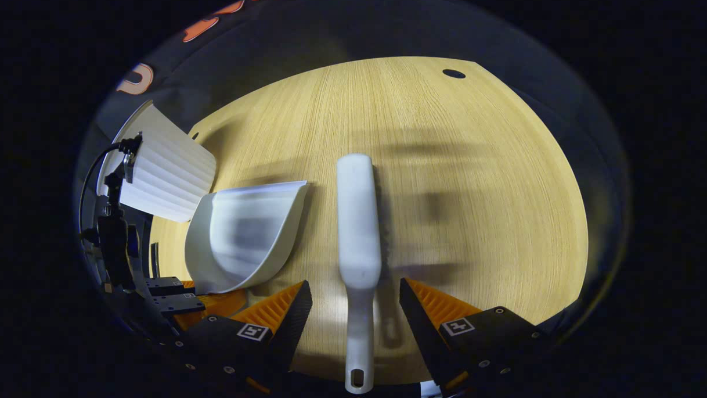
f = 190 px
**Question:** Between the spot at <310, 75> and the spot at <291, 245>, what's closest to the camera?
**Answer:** The spot at <291, 245>

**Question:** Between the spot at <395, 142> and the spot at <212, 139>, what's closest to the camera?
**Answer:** The spot at <395, 142>

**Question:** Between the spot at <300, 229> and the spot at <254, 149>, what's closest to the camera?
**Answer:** The spot at <300, 229>

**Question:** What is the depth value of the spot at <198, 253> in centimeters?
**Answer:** ~20.7 cm

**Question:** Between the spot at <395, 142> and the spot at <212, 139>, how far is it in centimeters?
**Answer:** ~48.6 cm

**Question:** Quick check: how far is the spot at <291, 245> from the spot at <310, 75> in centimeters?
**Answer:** ~48.2 cm

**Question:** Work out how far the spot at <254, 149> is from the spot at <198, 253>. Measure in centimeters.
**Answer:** ~23.7 cm

